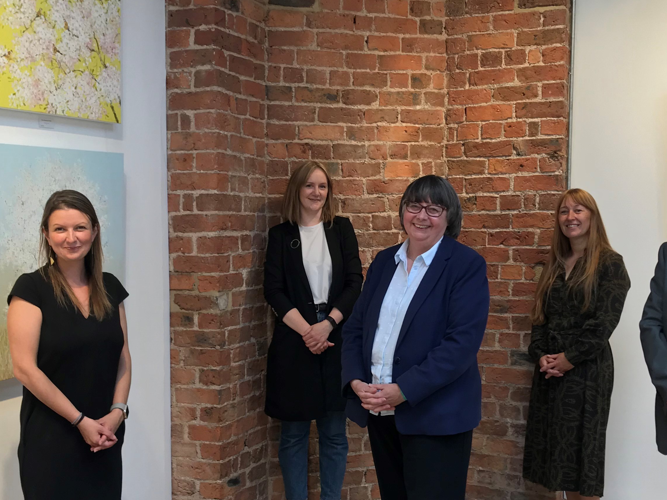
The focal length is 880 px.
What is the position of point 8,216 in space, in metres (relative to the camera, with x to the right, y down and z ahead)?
(-1.19, -0.12, 3.24)

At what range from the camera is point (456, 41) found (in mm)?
4915

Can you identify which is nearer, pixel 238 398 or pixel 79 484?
pixel 79 484

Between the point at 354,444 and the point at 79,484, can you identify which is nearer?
the point at 79,484

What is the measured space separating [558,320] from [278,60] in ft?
6.34

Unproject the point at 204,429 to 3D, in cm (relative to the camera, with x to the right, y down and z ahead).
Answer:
(-62, 86, 421)

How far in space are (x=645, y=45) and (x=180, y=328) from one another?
9.22 feet

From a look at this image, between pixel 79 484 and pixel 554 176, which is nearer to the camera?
pixel 79 484

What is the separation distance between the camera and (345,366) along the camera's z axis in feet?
10.4

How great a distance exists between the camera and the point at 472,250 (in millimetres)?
3030

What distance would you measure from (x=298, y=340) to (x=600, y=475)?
1588mm

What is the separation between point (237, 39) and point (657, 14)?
7.13 feet

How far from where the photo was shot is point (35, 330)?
9.07ft

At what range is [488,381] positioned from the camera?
4828 millimetres

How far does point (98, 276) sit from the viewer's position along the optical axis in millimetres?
2982

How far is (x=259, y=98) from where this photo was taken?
15.0 feet

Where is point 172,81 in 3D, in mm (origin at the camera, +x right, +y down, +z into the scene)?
(-768, -803, 4289)

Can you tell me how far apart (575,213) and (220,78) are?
180cm

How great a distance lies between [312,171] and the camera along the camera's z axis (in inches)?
170

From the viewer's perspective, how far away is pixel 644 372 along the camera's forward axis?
15.3ft

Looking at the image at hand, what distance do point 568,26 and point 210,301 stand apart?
2365 mm
